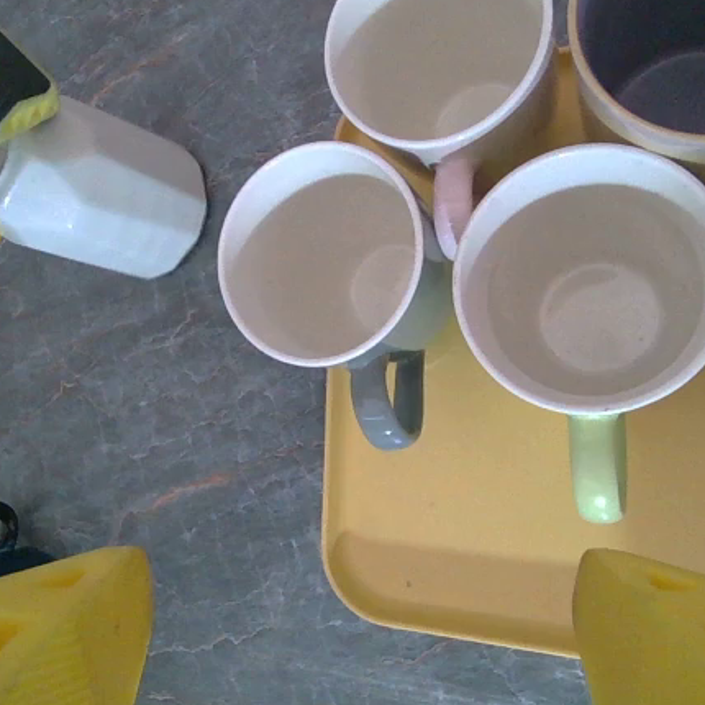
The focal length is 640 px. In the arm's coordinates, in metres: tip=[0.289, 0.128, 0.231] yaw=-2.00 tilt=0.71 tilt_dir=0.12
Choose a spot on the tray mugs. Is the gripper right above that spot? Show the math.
Tray mugs: pixel (594, 277)
Spot straight below the gripper: (556, 473)
Gap right in the picture ≈ 0.021 m
Gap up in the picture ≈ 0.086 m
Picture right, in the arm's axes = (cos(yaw), sin(yaw)) = (cos(-2.00), sin(-2.00)) = (-0.416, -0.909)
Picture up, in the arm's axes = (-sin(yaw), cos(yaw)) = (0.909, -0.416)
Move = gap right × picture right + gap up × picture up = 0.021 × (-0.416, -0.909) + 0.086 × (0.909, -0.416) = (0.069, -0.055) m
New position = tip + move = (0.289, 0.128) + (0.069, -0.055) = (0.358, 0.073) m
Distance to move = √(0.069² + (-0.055)²) = 0.088 m
Lined up (within 0.02 m)? 0.088 ≥ 0.02, so no
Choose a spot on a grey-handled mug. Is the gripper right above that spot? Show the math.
Grey-handled mug: pixel (320, 251)
Spot straight below the gripper: (556, 473)
Gap right in the picture ≈ -0.087 m
Gap up in the picture ≈ 0.097 m
Picture right, in the arm's axes = (cos(yaw), sin(yaw)) = (cos(-2.00), sin(-2.00)) = (-0.416, -0.909)
Picture up, in the arm's axes = (-sin(yaw), cos(yaw)) = (0.909, -0.416)
Move = gap right × picture right + gap up × picture up = -0.087 × (-0.416, -0.909) + 0.097 × (0.909, -0.416) = (0.124, 0.039) m
New position = tip + move = (0.289, 0.128) + (0.124, 0.039) = (0.413, 0.167) m
Distance to move = √(0.124² + 0.039²) = 0.130 m
Lined up (within 0.02 m)? 0.130 ≥ 0.02, so no
